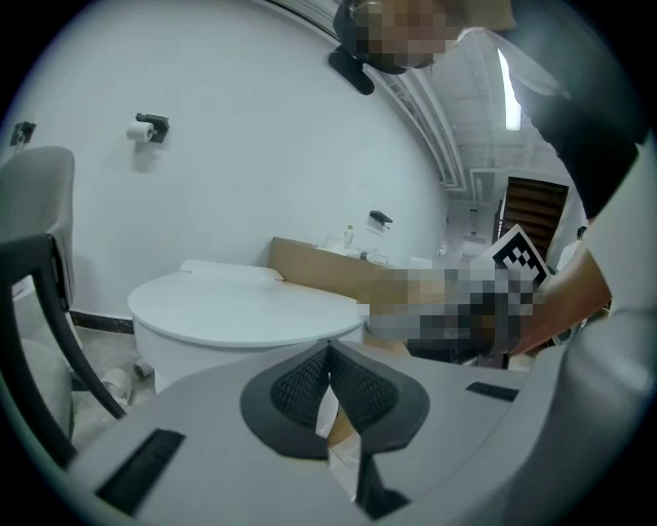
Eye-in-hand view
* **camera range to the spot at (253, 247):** 84 cm
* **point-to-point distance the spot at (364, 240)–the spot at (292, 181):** 85 cm
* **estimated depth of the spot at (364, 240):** 143 cm
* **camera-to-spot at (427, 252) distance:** 265 cm
